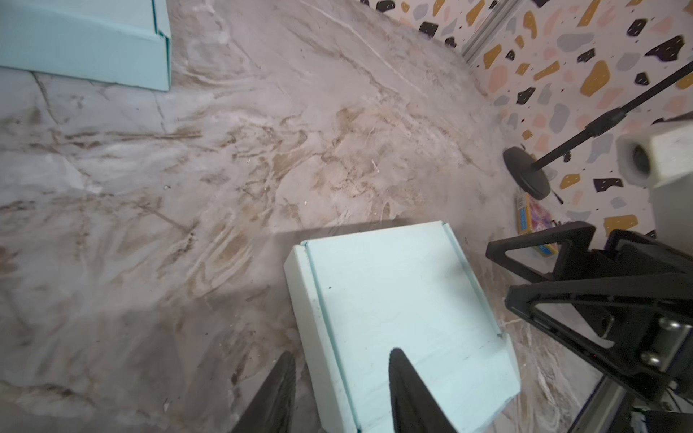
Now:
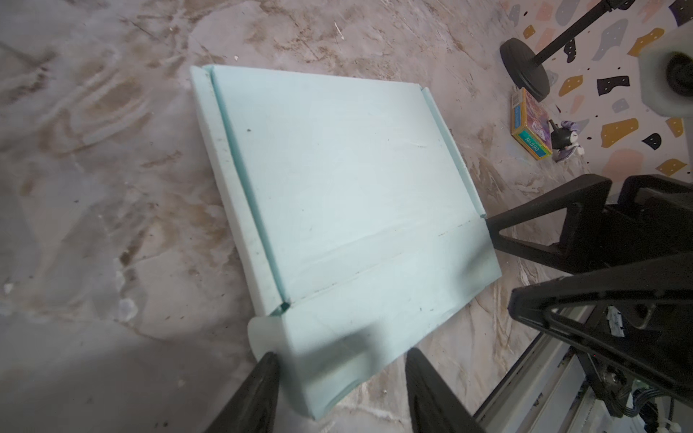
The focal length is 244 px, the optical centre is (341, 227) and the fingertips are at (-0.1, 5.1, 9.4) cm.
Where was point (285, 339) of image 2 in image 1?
out of view
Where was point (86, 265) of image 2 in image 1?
[210, 385]
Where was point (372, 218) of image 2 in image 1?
[414, 350]
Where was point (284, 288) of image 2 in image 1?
[357, 417]
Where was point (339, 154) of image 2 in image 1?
[388, 295]
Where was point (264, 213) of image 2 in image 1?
[342, 355]
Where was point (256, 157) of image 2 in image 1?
[335, 309]
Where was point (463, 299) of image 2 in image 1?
[489, 418]
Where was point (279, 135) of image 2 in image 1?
[349, 288]
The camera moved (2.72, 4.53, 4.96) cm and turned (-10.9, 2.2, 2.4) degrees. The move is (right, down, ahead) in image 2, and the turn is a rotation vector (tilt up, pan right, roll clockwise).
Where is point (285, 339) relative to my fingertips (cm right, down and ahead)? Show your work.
In image 1: out of view, so can't triangulate
Depth ≈ 8.9 cm
Right of the camera ≈ -2.1 cm
Down from the camera ≈ 3.8 cm
From the fingertips = (right, down, depth) − fingertips = (-2.1, 3.8, 8.9) − (-0.1, 5.1, 9.4) = (-2.0, -1.3, -0.5) cm
Between the fingers? maybe
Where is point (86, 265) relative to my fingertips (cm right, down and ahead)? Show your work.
In image 1: (210, 385)
Lens distortion: small
Corrected for the turn = (210, 385) rotated by (10.9, -2.2, -2.4) degrees = (217, 333)
Parallax in x = 217 − 86 = 131 px
Pixels from centre = 217 − 341 = -124 px
Depth = (focal length × move right − pixels from centre × move ahead) / parallax = (244 × 2.72 − (-124) × 4.96) / 131 = (663.68 − (-615.04)) / 131 = 1278.72 / 131 = 9.8 cm
Right of the camera ≈ -10.3 cm
Down from the camera ≈ 1.4 cm
From the fingertips = (right, down, depth) − fingertips = (-10.3, 1.4, 9.8) − (-0.1, 5.1, 9.4) = (-10.2, -3.7, 0.4) cm
Between the fingers? no
